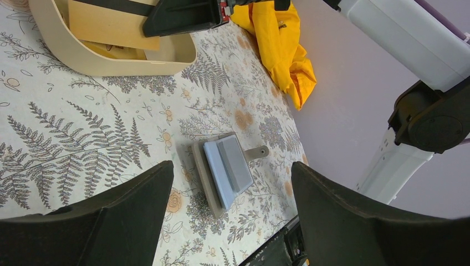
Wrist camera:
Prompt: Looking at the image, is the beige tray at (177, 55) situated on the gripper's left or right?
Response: Left.

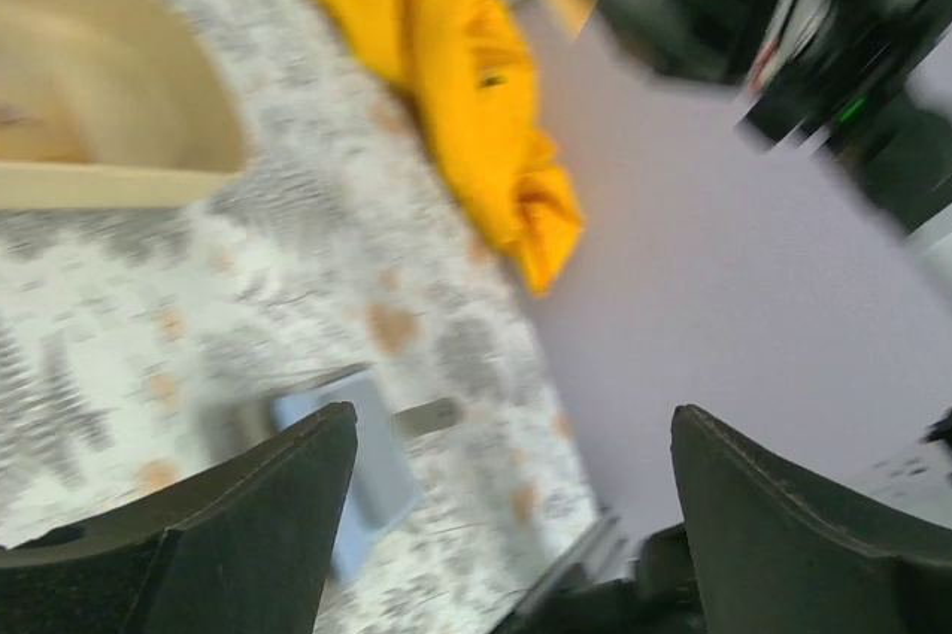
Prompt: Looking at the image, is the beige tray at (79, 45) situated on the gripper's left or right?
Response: Left.

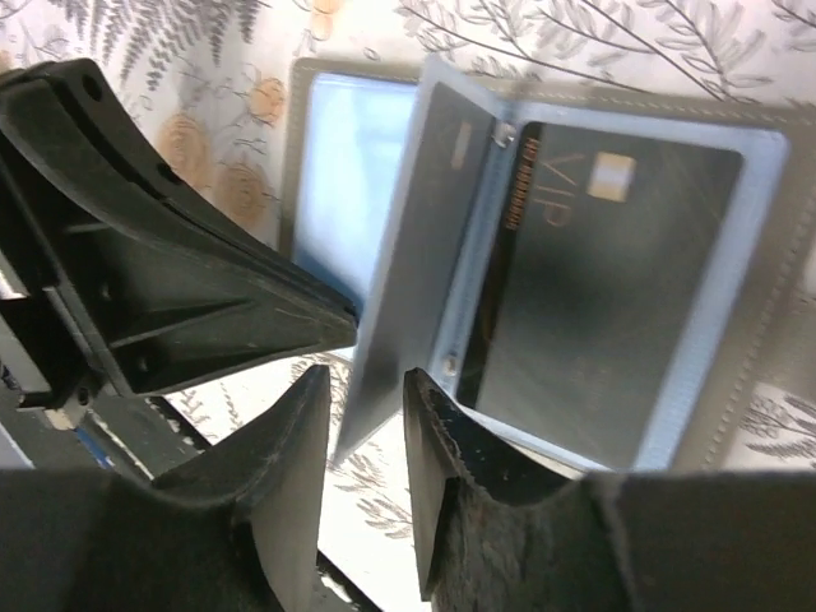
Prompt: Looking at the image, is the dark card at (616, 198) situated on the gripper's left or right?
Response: Right.

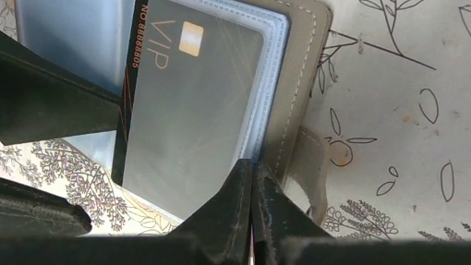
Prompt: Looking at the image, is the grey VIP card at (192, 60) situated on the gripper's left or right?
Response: Left.

